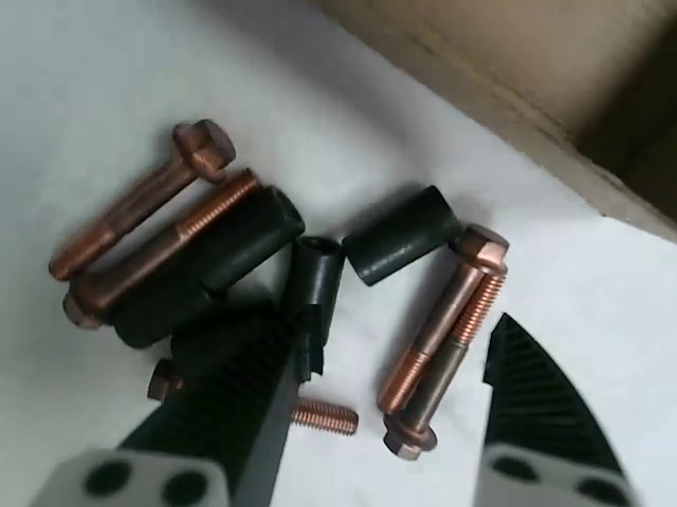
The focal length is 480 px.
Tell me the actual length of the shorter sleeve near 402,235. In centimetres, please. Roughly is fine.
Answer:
3 cm
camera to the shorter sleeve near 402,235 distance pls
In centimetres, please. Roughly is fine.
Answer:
14 cm
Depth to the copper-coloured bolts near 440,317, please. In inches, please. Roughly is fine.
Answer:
6 in
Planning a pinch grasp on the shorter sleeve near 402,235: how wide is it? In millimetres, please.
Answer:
17 mm
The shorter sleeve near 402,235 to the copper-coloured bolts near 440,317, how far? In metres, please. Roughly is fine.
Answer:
0.03 m
